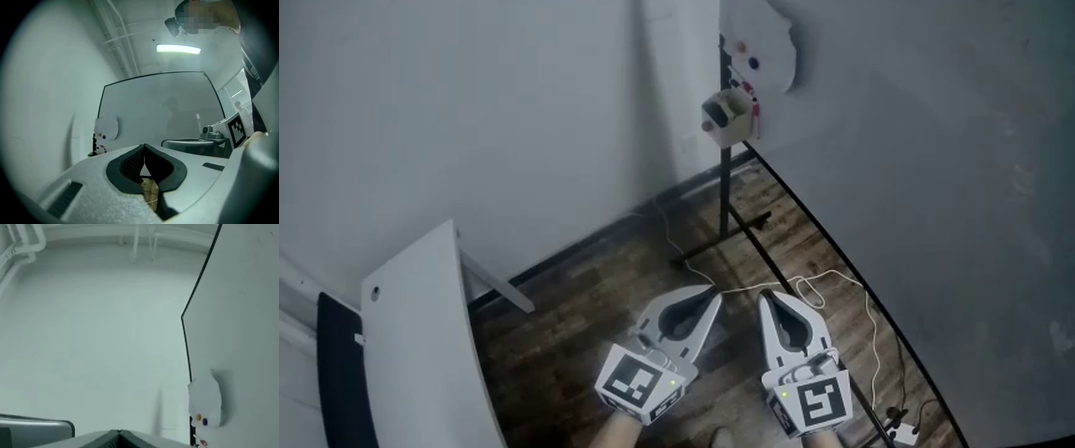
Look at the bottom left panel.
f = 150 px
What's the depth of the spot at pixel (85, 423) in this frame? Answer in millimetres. The depth is 908 mm.
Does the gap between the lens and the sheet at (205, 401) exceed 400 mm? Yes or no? Yes.
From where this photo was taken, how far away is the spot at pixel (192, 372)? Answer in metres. Roughly 0.706 m.
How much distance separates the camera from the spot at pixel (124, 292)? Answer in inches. Looks like 64.5 in.
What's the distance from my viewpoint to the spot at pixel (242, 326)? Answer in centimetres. 39.4 cm from the camera.
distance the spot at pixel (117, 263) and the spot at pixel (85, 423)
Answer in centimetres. About 192.3 cm, straight-line.
